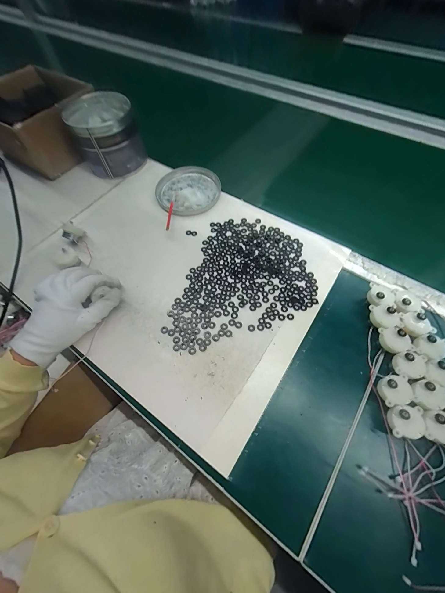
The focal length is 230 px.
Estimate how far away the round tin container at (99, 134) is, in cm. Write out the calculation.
Endpoints: (87, 93), (128, 174)
Actual size: about 19.6 cm
Size in pixels = sqrt((128 - 87)^2 + (174 - 93)^2) = 91 px
Depth = focal length * actual size / size in pixels = 230 * 19.6 / 91 = 49.5 cm
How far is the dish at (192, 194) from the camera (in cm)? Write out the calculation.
Endpoints: (155, 191), (221, 191)
Actual size: about 13.7 cm
Size in pixels = 221 - 155 = 66 px
Depth = focal length * actual size / size in pixels = 230 * 13.7 / 66 = 47.7 cm
